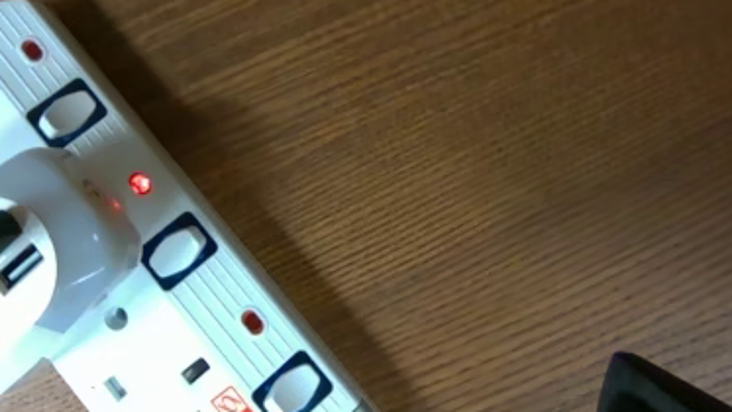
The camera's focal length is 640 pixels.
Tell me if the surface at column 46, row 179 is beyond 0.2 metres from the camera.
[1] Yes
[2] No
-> 2
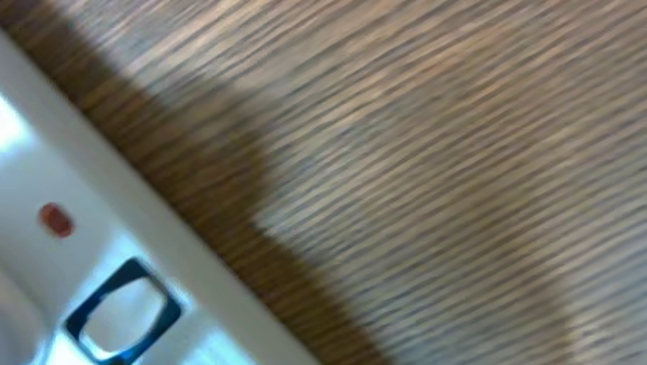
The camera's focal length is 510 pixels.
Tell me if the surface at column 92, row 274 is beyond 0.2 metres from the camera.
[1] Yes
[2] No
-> 2
